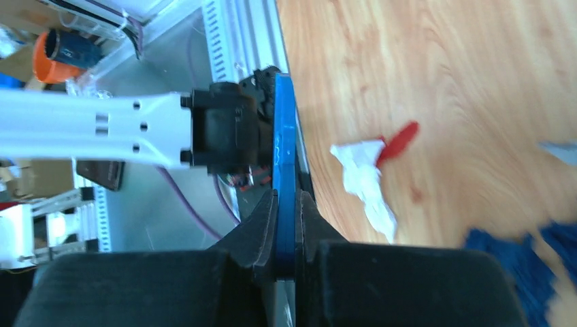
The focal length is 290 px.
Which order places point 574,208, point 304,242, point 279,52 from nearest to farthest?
1. point 304,242
2. point 574,208
3. point 279,52

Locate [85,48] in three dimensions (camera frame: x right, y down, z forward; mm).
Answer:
(-414, -234, 598)

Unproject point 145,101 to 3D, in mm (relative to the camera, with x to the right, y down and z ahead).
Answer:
(-113, -49, 235)

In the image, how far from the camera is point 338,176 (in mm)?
346

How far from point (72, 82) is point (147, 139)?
0.626 meters

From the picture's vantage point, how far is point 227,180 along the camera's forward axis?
42.3 centimetres

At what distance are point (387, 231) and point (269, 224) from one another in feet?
0.817

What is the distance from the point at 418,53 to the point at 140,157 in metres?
0.287

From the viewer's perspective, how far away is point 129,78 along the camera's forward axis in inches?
22.30

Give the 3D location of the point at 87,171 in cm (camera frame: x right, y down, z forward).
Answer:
(-41.4, 2.0, 60.4)

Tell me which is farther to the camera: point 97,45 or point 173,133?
point 97,45

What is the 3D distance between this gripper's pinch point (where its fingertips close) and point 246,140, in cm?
13.1

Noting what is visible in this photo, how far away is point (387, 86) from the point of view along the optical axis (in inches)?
12.57

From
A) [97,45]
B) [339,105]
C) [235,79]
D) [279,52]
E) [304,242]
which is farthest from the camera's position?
[97,45]

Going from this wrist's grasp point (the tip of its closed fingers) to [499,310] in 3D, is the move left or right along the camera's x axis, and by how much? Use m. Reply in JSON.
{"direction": "right", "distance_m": 0.028}

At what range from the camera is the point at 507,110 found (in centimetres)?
26.4

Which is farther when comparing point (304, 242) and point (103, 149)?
point (103, 149)

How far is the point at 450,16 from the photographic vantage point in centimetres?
28.9

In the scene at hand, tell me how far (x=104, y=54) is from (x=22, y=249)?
1.674ft

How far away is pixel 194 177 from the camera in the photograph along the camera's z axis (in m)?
0.465

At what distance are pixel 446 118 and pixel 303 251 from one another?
27.3 centimetres

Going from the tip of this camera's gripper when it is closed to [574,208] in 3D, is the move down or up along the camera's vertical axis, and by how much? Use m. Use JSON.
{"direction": "down", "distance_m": 0.020}

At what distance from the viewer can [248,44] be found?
16.46 inches

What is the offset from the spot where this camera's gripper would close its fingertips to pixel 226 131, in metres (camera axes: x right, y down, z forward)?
(-0.046, -0.045, 0.110)

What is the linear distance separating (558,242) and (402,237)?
123 mm

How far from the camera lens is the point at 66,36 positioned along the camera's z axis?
22.59 inches

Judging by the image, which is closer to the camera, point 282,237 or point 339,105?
point 282,237
